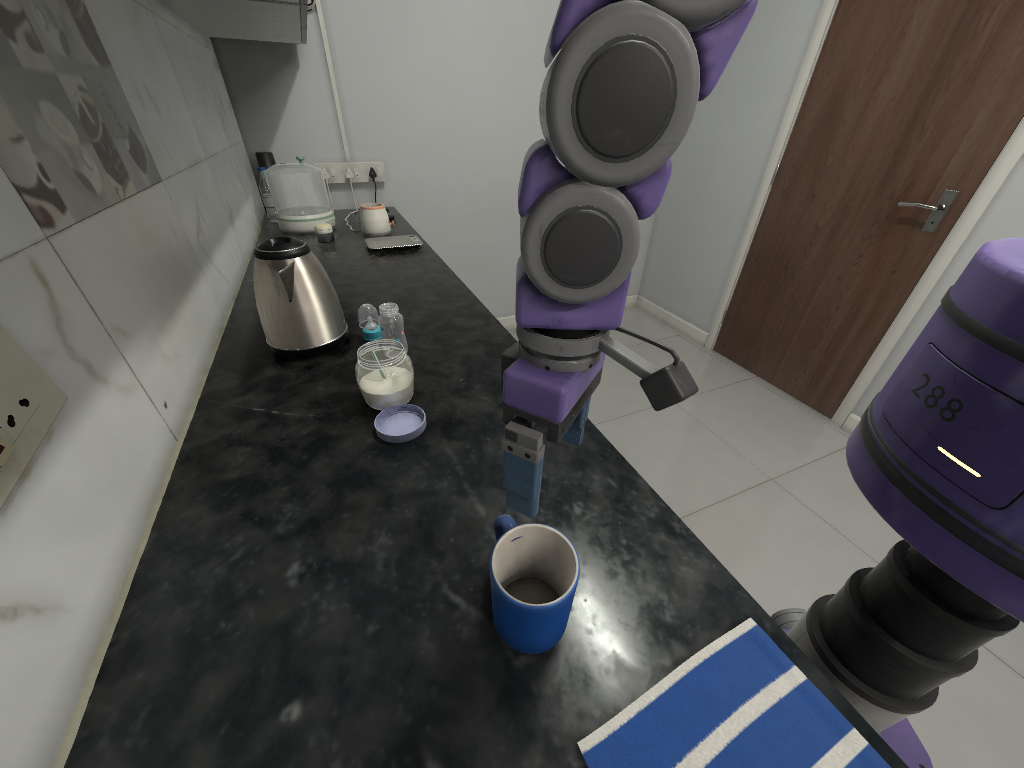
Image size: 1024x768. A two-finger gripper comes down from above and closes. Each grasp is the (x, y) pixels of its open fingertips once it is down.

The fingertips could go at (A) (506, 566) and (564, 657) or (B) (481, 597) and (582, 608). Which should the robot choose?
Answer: B

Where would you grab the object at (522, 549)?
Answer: [[483, 591], [582, 590]]

